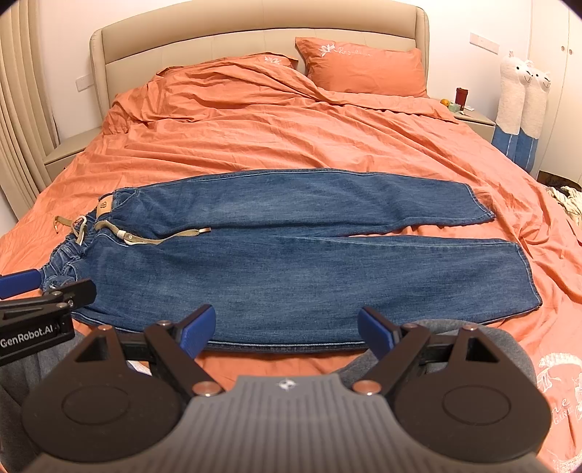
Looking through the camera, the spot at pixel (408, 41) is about 44.2 inches away.
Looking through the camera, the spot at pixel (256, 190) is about 22.4 inches away.
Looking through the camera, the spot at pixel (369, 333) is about 4.5 inches away.
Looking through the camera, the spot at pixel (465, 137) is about 32.2 inches away.
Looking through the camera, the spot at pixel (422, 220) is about 18.4 inches away.
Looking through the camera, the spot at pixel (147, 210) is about 20.3 inches away.
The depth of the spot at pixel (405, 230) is 18.2 inches.
